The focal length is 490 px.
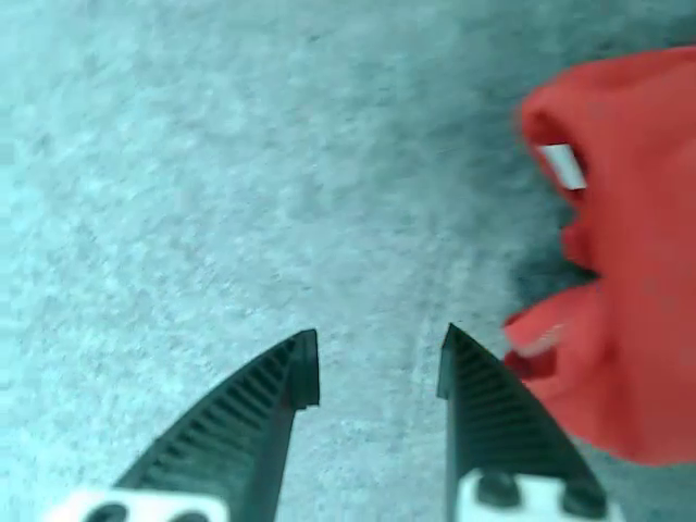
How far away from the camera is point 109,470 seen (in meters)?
0.24

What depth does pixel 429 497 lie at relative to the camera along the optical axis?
0.23 m

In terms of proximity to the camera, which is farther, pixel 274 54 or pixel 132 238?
pixel 132 238

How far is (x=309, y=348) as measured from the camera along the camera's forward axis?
12.4cm

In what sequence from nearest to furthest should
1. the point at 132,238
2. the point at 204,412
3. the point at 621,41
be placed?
1. the point at 204,412
2. the point at 621,41
3. the point at 132,238

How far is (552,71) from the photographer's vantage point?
187mm

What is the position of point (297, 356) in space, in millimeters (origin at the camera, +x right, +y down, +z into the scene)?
(-12, 23, 120)

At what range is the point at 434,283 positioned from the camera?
0.688 ft

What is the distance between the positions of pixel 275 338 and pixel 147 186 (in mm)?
85

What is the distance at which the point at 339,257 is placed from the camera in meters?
0.21

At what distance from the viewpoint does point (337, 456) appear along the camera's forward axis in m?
0.23

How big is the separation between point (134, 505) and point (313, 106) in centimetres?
15.8

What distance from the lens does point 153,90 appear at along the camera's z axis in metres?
0.20

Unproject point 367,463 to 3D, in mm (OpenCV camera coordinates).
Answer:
(10, 96, 234)

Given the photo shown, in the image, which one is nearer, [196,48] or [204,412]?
[204,412]

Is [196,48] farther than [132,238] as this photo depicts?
No

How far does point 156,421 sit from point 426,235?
0.15m

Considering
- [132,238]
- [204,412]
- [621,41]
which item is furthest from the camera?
[132,238]

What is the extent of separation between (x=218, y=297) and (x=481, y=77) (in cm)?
14.2

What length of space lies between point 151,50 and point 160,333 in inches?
4.70

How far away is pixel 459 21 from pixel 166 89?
117 mm

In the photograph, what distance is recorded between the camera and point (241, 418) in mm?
96

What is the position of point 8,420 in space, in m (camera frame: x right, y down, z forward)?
(-0.165, 0.077, 0.239)
